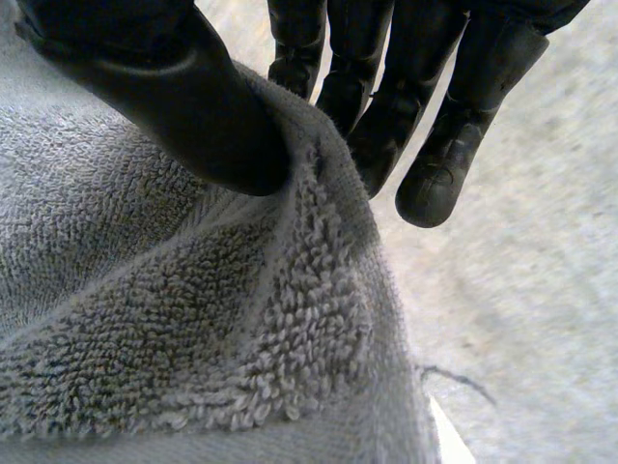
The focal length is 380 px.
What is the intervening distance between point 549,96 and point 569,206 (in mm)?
159

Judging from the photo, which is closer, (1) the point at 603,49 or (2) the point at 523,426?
(1) the point at 603,49

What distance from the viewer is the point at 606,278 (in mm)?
518

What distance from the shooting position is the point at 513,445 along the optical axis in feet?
1.958

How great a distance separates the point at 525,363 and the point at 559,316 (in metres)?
0.090

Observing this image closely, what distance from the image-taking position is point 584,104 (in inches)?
20.35

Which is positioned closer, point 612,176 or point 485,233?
point 612,176

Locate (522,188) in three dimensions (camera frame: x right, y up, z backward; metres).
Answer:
(0.324, 0.061, -0.564)

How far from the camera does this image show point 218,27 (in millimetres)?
868

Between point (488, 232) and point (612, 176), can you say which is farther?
point (488, 232)

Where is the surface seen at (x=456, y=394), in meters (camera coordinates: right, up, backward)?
(0.255, -0.281, -0.640)

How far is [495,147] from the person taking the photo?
57.9cm

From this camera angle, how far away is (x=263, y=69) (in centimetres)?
80.9

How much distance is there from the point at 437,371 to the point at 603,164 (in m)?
0.402

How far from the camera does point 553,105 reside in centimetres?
53.6

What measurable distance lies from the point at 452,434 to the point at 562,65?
23.47 inches

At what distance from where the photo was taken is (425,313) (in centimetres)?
65.8

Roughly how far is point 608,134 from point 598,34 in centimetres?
13.4

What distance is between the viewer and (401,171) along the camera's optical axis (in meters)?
0.664

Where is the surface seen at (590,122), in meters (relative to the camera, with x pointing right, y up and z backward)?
(0.390, 0.146, -0.515)

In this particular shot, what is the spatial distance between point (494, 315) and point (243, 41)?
2.416 ft
